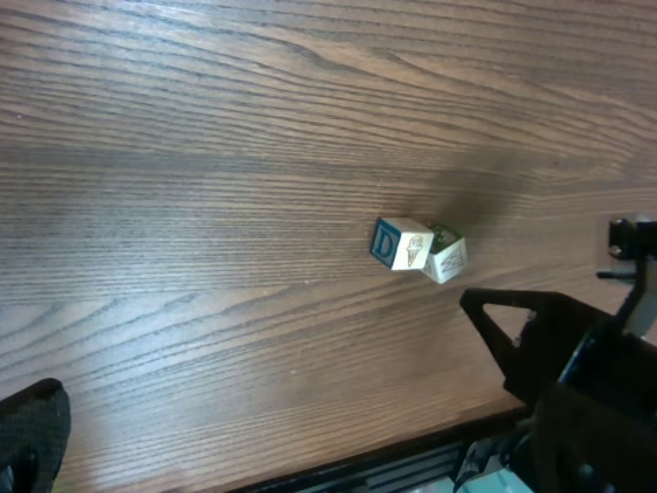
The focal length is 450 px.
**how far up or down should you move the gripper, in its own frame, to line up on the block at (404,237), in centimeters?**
Down 5.7 cm

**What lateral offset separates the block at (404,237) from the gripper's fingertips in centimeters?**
Right 7.6 cm

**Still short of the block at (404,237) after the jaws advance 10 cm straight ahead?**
Yes

